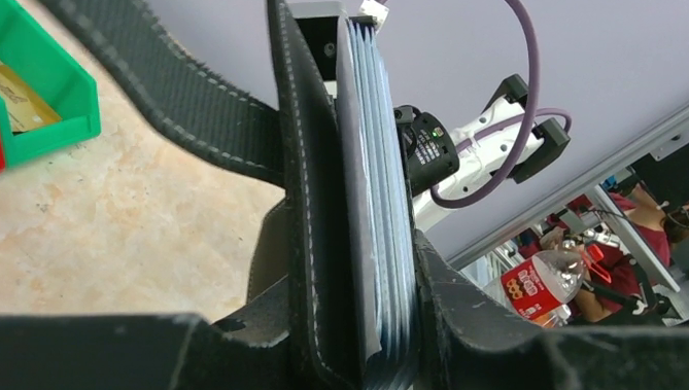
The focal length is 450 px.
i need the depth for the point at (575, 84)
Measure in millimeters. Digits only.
785
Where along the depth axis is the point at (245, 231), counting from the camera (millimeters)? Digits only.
680
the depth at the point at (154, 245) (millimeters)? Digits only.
549
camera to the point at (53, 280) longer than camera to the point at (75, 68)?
no
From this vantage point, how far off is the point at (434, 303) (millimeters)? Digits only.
87
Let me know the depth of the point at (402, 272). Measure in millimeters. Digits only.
94
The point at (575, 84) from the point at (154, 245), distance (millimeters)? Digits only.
742
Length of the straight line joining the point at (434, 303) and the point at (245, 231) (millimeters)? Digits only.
616
